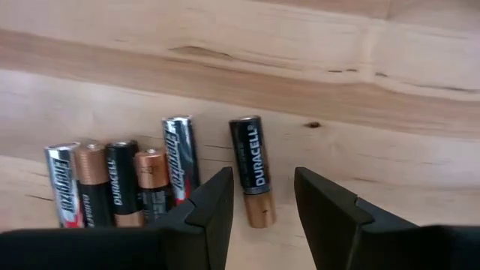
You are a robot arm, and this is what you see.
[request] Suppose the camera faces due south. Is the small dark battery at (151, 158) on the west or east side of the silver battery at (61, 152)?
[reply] West.
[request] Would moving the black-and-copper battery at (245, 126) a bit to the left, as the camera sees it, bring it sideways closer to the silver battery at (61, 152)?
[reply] Yes.
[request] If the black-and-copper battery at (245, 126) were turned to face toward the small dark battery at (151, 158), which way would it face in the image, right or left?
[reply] Left.
